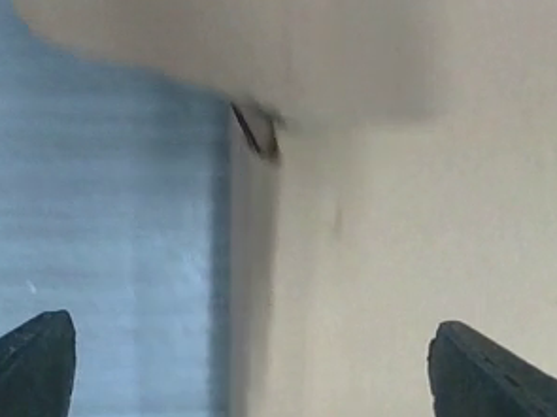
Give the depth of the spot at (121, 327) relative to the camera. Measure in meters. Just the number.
0.23
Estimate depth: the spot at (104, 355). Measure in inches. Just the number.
9
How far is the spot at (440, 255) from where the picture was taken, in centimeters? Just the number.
24
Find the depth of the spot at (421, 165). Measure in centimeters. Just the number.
23
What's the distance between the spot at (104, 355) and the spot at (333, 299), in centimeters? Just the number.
8
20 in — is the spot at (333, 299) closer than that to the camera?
Yes
